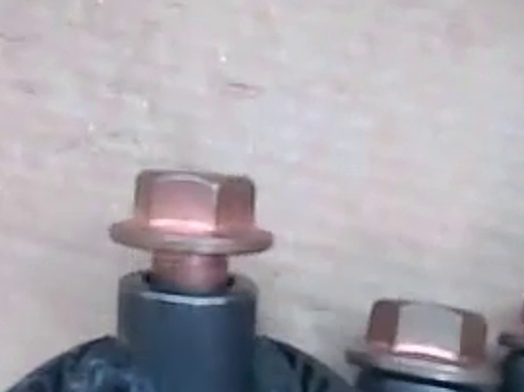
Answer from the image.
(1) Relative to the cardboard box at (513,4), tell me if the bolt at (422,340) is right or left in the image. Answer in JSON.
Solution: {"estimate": "left"}
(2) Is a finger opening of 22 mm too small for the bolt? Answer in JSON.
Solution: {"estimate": false}
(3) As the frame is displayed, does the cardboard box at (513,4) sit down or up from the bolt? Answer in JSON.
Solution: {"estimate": "up"}
